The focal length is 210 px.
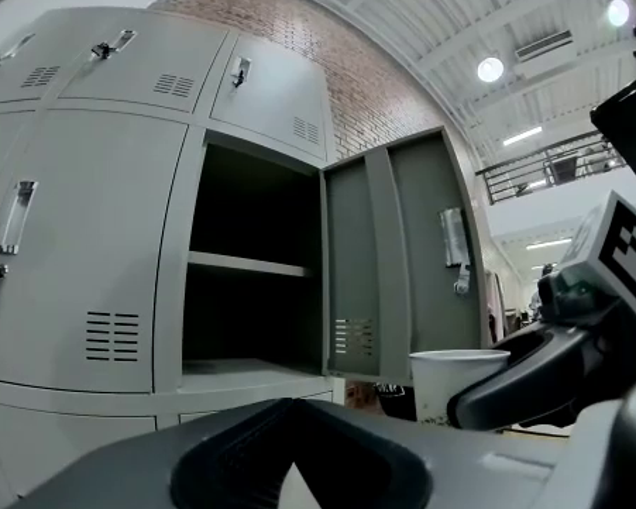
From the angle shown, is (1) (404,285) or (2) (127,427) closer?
(2) (127,427)

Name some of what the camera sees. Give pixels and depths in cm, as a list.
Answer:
- cup (453, 385): 10.9 cm

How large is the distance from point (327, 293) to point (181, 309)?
0.808 feet

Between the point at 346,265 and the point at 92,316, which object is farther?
the point at 346,265

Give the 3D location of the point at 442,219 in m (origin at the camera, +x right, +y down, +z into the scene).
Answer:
(0.192, -0.059, 0.319)

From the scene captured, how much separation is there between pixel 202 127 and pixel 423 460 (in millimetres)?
448

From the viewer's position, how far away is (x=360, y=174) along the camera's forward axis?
1.359 ft

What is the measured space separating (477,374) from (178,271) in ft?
1.052

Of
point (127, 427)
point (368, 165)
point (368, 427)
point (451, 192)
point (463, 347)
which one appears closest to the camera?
point (368, 427)

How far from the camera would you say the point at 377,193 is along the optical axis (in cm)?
37.8

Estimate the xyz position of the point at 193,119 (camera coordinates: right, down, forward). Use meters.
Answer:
(-0.202, -0.244, 0.310)

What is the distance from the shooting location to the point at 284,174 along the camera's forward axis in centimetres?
45.6

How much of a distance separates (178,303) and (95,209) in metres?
0.172

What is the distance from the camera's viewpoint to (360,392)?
0.873 metres

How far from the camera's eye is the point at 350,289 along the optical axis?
371mm

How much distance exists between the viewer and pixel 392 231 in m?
0.347

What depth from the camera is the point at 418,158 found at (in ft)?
1.192

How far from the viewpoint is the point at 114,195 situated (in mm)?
210
